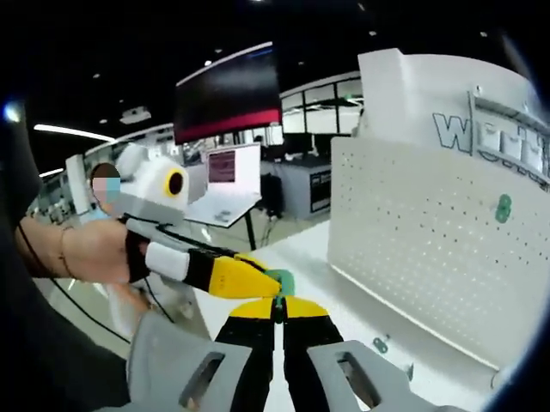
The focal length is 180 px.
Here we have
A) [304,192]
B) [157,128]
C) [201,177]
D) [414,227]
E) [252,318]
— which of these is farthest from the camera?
[157,128]

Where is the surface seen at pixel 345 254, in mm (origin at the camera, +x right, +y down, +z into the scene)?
(182, 113, 459)

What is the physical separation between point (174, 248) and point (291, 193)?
2.554 metres

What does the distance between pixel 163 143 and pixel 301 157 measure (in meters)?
4.288

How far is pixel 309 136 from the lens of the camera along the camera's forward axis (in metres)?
2.958

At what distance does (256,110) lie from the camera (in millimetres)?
572

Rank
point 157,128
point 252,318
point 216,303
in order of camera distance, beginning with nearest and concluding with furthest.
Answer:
1. point 252,318
2. point 216,303
3. point 157,128

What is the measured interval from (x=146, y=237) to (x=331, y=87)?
14.527ft

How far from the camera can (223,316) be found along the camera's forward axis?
1.248 feet

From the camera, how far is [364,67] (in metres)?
1.878

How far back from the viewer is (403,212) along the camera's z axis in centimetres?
28.8

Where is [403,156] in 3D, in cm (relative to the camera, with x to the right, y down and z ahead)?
(22.3, -10.0, 25.8)

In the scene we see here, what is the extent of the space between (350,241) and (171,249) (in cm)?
41.9

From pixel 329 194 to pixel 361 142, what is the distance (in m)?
2.478

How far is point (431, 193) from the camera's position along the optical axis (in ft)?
0.744

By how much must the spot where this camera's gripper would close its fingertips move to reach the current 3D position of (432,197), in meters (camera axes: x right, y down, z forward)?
(0.251, -0.081, 0.099)

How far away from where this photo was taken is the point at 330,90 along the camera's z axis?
330.9 centimetres

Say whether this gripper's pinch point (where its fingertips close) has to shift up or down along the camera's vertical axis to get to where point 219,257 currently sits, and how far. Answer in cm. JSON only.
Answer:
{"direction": "up", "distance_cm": 2.4}

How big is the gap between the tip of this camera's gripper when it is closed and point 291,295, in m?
0.009

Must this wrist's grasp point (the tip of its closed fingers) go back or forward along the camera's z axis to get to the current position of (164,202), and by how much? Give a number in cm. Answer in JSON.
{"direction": "forward", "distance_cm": 1.9}

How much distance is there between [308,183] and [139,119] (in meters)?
4.846

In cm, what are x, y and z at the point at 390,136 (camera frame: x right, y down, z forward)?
(157.6, -106.5, 204.5)

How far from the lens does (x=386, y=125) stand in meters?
2.035

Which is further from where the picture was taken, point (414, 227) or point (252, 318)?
point (414, 227)

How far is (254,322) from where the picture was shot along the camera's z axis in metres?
0.074

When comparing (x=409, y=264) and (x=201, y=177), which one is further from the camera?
(x=201, y=177)
